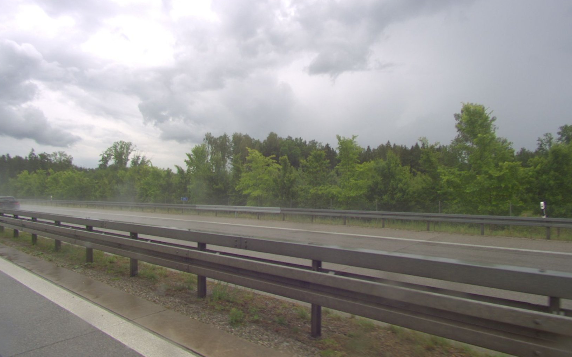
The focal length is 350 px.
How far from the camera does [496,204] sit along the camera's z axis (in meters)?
16.4

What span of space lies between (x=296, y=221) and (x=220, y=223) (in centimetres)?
429

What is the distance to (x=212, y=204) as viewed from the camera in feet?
93.0

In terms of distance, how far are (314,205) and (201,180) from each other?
37.5 feet

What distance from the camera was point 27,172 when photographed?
62.6m

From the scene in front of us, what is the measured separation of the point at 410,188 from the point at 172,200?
23.2 meters

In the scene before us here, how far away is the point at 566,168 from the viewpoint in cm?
1506

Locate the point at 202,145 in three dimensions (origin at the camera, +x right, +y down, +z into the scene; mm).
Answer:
(-7546, -2929, 31183)

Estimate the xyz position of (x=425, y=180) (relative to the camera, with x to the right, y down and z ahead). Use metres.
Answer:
(7.28, 0.13, 18.60)

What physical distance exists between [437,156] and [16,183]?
253ft

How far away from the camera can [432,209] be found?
18.3m

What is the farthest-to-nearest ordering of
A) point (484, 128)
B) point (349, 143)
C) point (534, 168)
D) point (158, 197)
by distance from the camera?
point (158, 197), point (349, 143), point (484, 128), point (534, 168)

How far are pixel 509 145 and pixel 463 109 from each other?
8.67ft

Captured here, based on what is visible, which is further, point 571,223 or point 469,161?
point 469,161

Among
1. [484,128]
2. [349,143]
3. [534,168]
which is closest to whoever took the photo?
[534,168]

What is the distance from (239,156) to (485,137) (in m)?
17.5

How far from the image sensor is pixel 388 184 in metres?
20.0

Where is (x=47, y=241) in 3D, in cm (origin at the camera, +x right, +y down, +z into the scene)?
(-822, 212, 1159)

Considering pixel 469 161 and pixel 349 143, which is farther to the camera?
pixel 349 143

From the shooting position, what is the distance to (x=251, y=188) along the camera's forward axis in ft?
83.7

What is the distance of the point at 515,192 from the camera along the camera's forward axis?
51.0ft

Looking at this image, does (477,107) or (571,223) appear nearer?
(571,223)

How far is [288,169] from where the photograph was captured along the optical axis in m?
24.4
